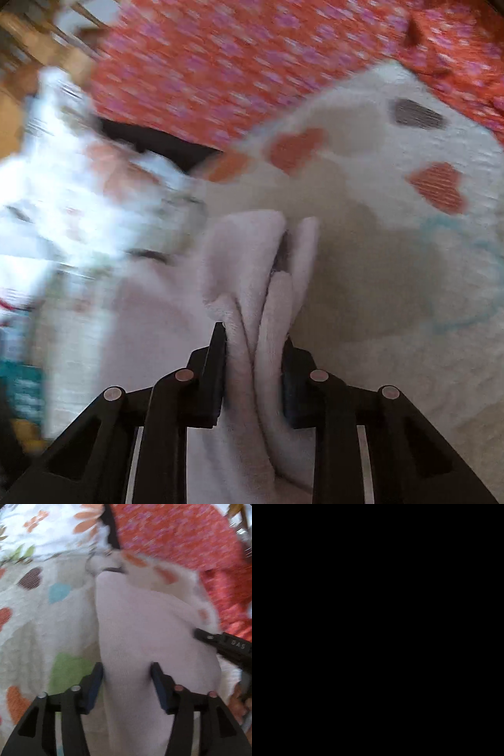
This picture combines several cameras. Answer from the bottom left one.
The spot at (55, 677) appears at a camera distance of 133 mm.
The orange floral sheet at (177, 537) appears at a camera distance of 330 mm.
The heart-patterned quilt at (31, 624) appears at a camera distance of 156 mm.
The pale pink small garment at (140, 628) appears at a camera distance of 155 mm.
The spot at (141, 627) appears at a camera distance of 157 mm.
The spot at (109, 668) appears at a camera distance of 117 mm.
